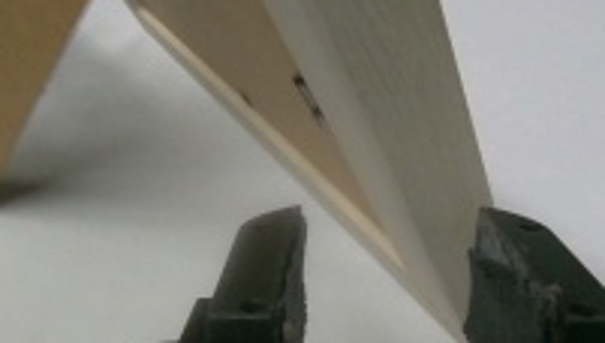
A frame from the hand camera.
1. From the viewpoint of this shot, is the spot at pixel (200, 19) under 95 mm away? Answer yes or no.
no
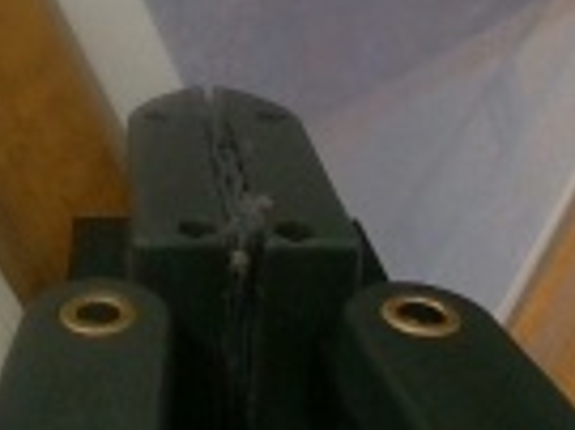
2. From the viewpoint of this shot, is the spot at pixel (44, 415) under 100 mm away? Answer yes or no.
yes
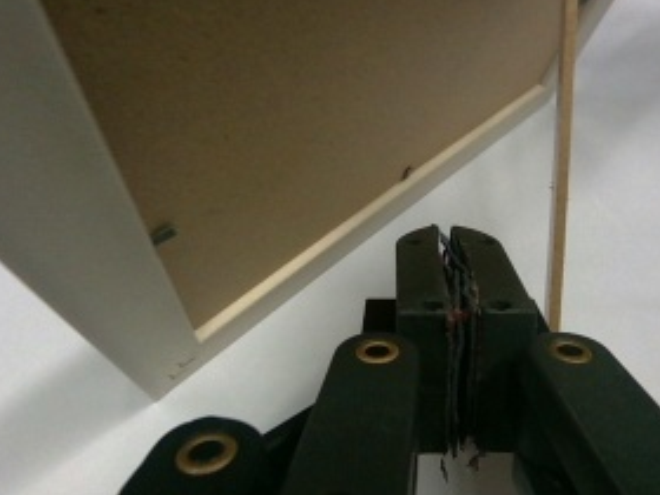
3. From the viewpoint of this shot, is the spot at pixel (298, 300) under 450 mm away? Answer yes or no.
yes
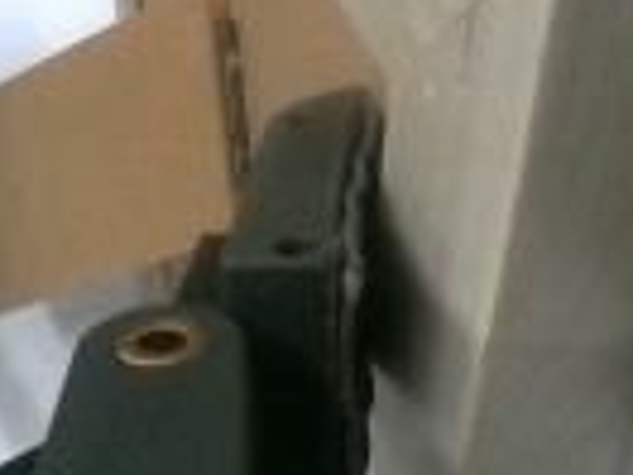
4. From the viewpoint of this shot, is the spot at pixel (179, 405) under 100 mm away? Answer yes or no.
yes
